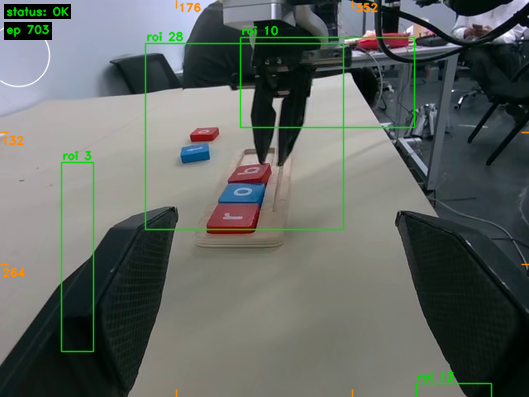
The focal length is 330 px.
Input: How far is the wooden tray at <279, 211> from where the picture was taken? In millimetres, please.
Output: 254
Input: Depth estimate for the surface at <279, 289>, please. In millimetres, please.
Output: 191
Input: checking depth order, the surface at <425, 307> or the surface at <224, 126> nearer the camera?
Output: surface at <425, 307>
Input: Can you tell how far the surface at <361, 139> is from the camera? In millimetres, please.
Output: 381
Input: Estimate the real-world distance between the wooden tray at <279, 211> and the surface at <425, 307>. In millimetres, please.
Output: 173
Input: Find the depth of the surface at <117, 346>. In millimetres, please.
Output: 63
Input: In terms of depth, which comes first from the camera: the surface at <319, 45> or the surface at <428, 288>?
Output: surface at <428, 288>
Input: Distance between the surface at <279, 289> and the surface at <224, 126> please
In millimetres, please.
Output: 341
